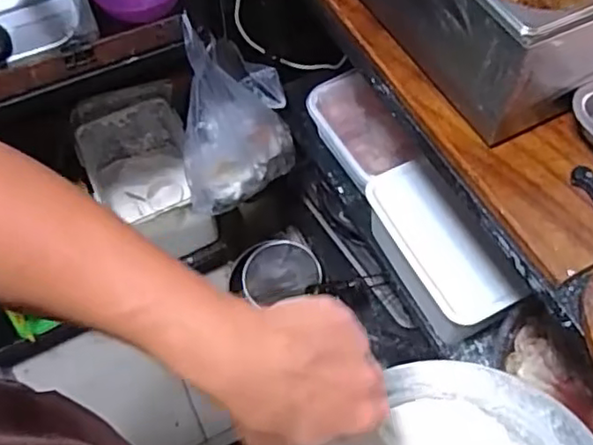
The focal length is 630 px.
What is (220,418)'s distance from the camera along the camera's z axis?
1436 mm

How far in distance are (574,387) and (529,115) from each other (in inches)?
16.25

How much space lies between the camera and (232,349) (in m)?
0.39

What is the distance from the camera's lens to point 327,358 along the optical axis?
0.41m

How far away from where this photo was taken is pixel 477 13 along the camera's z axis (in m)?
0.58

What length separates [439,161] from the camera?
0.70m

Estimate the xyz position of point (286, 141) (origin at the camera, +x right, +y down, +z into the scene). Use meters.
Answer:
(-0.018, -0.164, 1.247)

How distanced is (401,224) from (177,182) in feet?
2.51

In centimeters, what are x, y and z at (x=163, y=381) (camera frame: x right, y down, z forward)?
(-28.3, 33.6, 141.7)

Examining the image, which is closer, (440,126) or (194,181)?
(440,126)

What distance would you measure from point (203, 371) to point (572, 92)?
0.49 metres

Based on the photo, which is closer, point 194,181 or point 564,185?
point 564,185

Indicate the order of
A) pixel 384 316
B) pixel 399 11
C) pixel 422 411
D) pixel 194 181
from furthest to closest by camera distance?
pixel 384 316 → pixel 194 181 → pixel 399 11 → pixel 422 411

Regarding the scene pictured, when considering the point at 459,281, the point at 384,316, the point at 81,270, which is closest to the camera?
the point at 81,270

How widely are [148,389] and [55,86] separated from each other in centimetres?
74.4

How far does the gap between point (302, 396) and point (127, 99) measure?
1164 millimetres

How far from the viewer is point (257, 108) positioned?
3.750ft

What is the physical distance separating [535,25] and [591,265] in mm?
235

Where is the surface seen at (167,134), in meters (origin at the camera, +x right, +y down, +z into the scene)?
(-0.314, -0.221, 1.553)

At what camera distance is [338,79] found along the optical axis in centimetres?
112.3

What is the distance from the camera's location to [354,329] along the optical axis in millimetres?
425

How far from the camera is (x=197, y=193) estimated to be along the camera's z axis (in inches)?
45.60
